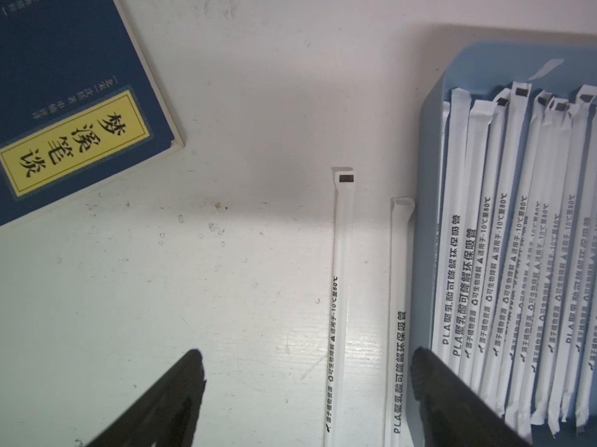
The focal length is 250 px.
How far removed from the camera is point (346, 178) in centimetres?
18.1

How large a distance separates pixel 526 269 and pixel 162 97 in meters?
0.29

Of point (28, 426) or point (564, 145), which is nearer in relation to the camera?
point (564, 145)

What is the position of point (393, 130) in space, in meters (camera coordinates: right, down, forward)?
(0.069, -0.064, 0.178)

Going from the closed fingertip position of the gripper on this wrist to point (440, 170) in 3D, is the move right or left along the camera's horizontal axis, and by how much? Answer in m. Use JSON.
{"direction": "right", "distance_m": 0.082}

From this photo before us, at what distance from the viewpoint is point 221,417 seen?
19.5 cm

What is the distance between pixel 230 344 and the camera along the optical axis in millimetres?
190

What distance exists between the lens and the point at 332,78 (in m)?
0.18

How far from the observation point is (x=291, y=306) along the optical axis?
188mm

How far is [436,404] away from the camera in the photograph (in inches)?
3.13

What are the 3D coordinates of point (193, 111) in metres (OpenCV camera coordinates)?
(-0.072, -0.073, 0.179)

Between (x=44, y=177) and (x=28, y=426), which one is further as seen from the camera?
(x=28, y=426)

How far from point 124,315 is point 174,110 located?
0.464 feet

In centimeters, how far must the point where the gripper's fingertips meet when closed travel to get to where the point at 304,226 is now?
10.0

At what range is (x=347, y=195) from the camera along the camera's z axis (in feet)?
0.59

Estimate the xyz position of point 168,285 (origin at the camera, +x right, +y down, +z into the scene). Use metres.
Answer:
(-0.092, 0.042, 0.188)

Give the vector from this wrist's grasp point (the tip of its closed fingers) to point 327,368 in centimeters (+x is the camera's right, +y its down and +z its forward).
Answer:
(1.6, 5.4, 9.6)

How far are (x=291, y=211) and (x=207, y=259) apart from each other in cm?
6.8

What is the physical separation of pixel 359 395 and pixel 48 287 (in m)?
0.24

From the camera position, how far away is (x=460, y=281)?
0.18 metres

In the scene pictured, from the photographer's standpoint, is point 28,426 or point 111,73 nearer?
point 111,73

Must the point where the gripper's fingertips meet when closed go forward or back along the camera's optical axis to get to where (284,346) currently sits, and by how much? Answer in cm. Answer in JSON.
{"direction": "forward", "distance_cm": 9.5}

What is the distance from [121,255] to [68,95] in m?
0.10

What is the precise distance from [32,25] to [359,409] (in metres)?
0.33

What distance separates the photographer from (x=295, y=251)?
0.18 meters
